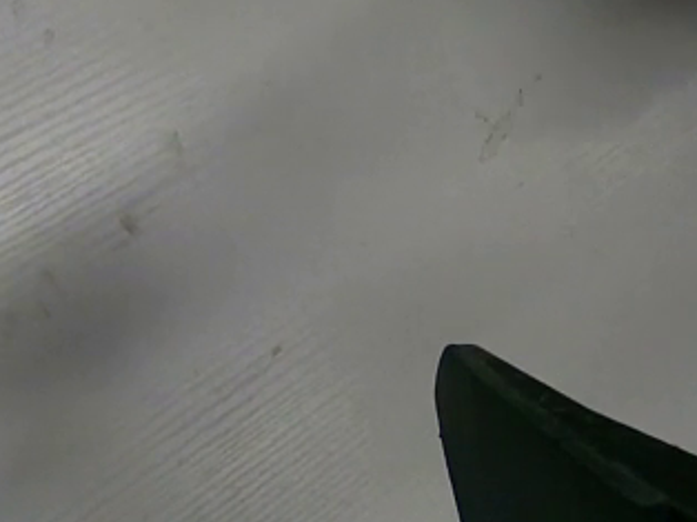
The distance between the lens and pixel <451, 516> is 30.4cm.
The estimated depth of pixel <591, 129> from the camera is 32.0cm.
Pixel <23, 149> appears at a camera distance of 25.6cm.
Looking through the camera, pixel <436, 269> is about 30.1cm away.
